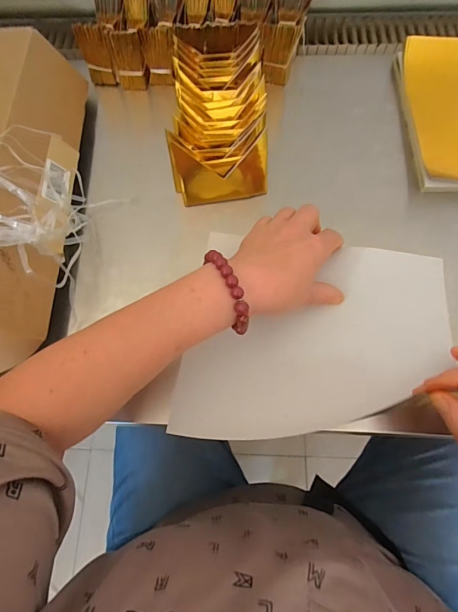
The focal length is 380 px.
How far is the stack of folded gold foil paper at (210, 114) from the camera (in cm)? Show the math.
Edges: (214, 25), (213, 203)
Actual size ≈ 21.1 cm
Size in the image = √((214 − 213)² + (203 − 25)²) = 178 px
Distance from the camera = focal length × actual size / size in the image = 380 × 21.1 / 178 = 45.0 cm
